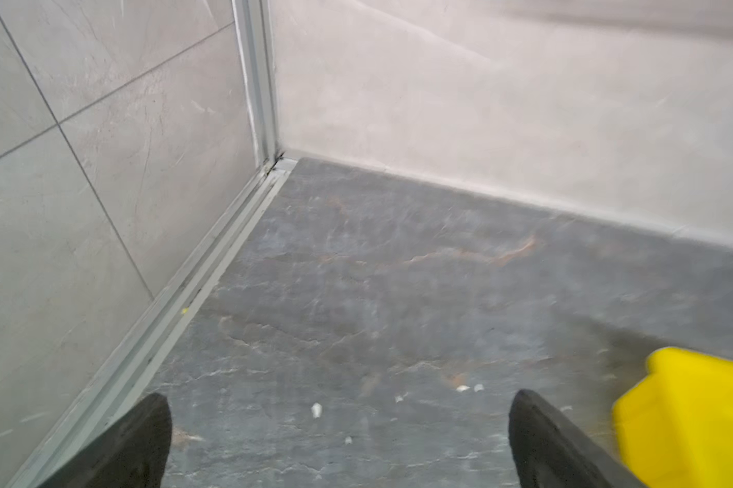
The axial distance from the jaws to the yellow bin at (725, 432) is 85 millimeters.
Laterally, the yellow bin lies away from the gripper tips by 260 millimeters to the right.
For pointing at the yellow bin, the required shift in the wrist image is down.
